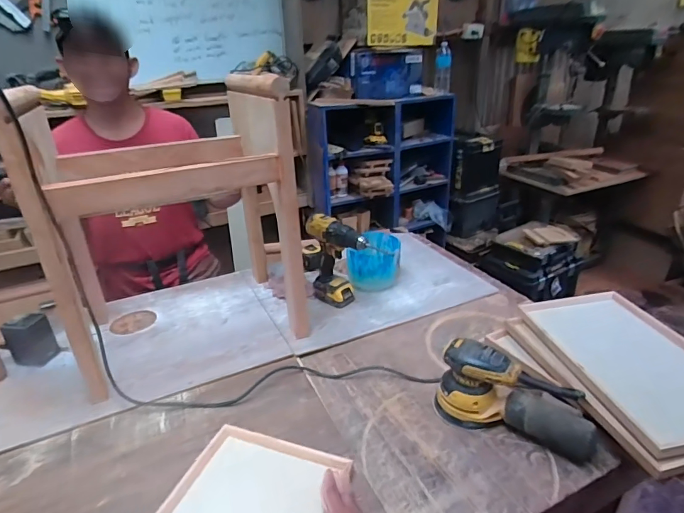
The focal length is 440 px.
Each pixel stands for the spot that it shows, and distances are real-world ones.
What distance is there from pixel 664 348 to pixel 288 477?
2.448 feet

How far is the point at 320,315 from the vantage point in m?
1.100

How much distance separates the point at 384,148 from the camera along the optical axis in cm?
229.4

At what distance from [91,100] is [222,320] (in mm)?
678

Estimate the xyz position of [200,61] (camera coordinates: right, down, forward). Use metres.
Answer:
(-0.661, -0.915, 2.040)

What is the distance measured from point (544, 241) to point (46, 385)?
2443 mm

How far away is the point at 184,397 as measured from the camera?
865mm

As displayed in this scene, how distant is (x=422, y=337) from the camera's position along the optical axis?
1019 millimetres

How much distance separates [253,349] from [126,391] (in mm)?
266

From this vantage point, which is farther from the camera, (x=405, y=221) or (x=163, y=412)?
(x=405, y=221)

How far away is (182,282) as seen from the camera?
1385 mm

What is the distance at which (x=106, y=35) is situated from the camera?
1.098 m

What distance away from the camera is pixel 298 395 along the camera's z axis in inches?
33.19

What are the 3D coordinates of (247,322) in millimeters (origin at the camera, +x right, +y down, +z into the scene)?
(-237, 164, 1089)

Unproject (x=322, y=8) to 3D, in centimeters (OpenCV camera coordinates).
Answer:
(-9.5, -118.5, 208.0)

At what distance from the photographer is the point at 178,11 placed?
193.0 cm

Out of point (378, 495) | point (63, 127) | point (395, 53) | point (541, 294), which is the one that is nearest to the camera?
point (378, 495)

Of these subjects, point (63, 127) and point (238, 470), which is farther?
point (63, 127)

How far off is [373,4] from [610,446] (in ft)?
6.439

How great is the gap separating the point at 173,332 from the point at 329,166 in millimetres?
1327

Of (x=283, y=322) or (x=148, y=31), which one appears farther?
(x=148, y=31)

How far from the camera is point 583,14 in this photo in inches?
92.05

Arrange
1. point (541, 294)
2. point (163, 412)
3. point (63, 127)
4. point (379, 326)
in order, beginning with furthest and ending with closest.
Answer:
1. point (541, 294)
2. point (63, 127)
3. point (379, 326)
4. point (163, 412)
